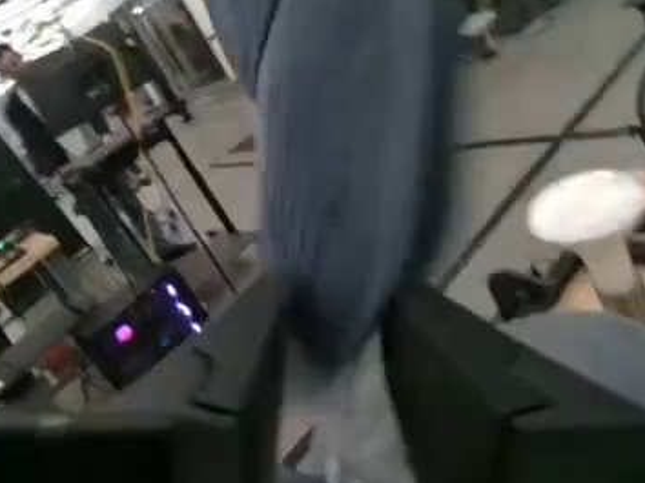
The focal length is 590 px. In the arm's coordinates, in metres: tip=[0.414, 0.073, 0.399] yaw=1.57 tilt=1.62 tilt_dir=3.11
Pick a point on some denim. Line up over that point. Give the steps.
Denim: pixel (321, 279)
Spot straight below the gripper: (327, 287)
Error right in the picture ≈ 0.001 m
Error up in the picture ≈ -0.008 m
Picture right, in the arm's axes = (cos(yaw), sin(yaw)) = (cos(1.57), sin(1.57)) = (0.001, 1.000)
Picture up, in the arm's axes = (-sin(yaw), cos(yaw)) = (-1.000, 0.001)
Move = error right × picture right + error up × picture up = 0.001 × (0.001, 1.000) + (-0.008) × (-1.000, 0.001) = (0.008, 0.001) m
Target = tip + move = (0.414, 0.073) + (0.008, 0.001) = (0.422, 0.074) m
Length of the move = √(0.008² + 0.001²) = 0.008 m
Lined up to begin with (within 0.02 m)? 0.008 < 0.02, so yes
